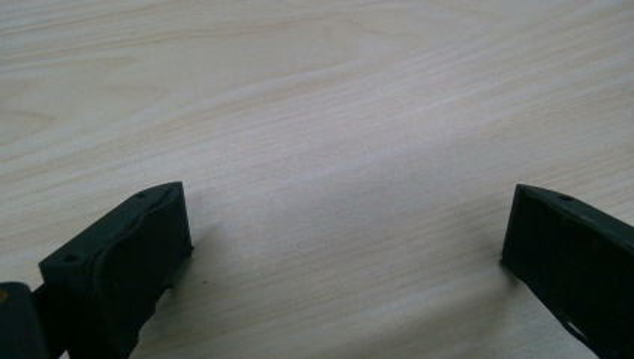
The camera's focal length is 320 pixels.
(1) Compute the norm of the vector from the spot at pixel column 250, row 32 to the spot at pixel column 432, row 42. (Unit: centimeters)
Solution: Roughly 7.7 cm
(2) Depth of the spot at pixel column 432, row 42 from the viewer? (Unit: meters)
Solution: Roughly 0.135 m
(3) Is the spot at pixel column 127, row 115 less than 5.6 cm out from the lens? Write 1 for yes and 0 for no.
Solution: 0
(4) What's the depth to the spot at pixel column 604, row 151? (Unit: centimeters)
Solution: Roughly 11.1 cm
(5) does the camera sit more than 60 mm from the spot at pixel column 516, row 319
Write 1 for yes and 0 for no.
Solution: 1
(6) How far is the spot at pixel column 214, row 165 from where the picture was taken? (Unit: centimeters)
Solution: Roughly 10.9 cm
